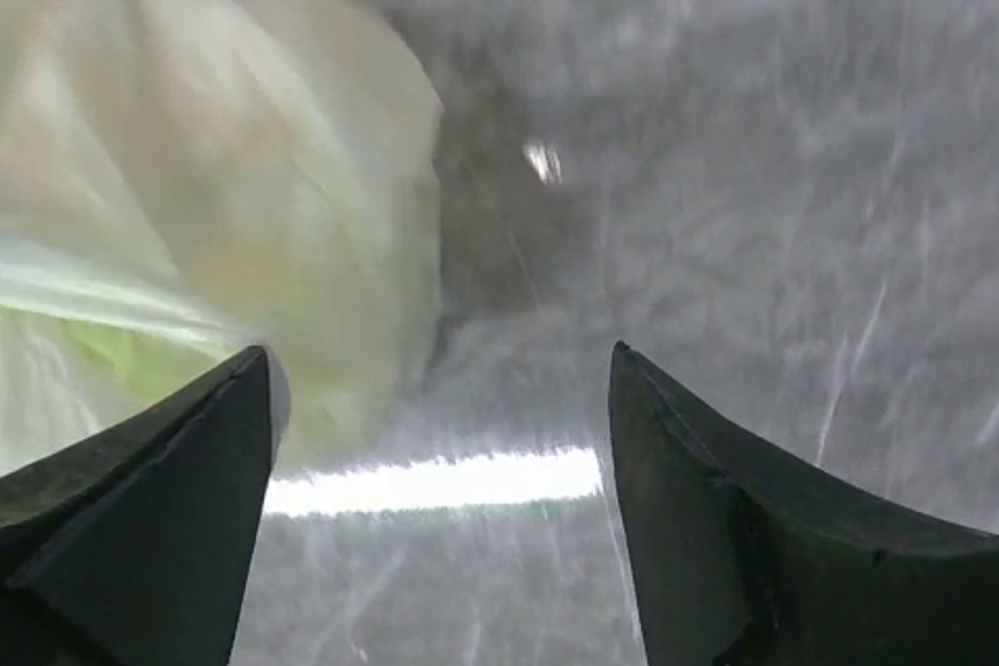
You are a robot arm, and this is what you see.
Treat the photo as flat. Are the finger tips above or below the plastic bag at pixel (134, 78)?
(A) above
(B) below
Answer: B
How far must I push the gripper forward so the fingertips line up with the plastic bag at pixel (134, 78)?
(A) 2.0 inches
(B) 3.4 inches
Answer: B
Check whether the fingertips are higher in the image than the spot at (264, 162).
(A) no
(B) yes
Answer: A
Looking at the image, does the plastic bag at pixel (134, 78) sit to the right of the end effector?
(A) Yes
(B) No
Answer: B
